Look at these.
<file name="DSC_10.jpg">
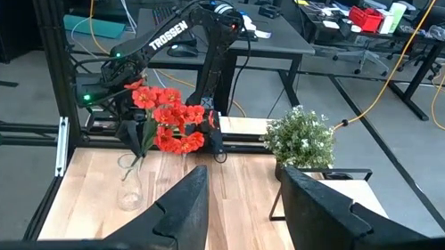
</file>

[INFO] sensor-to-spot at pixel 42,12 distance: 1.9 feet
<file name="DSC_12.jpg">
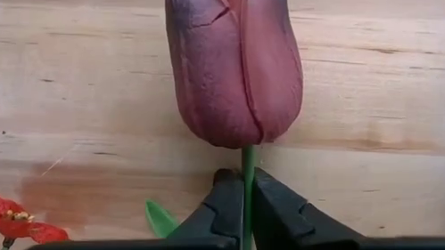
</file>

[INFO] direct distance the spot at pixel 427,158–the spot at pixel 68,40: 0.4 feet
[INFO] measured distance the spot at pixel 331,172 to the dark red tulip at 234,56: 0.2 feet
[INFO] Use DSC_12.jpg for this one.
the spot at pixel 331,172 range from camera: 0.3 feet
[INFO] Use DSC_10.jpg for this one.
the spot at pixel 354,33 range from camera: 7.2 feet
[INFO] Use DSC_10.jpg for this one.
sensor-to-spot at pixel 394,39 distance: 7.6 feet
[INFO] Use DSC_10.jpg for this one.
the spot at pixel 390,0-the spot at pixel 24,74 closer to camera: the spot at pixel 24,74
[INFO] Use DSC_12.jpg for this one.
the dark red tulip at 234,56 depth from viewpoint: 0.2 feet
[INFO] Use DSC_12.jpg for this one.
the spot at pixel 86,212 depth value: 0.4 feet
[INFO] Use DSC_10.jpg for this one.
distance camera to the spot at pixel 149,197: 2.3 feet
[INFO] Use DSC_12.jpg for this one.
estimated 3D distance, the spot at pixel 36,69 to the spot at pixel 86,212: 0.2 feet
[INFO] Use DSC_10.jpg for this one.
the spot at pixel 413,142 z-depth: 8.2 feet
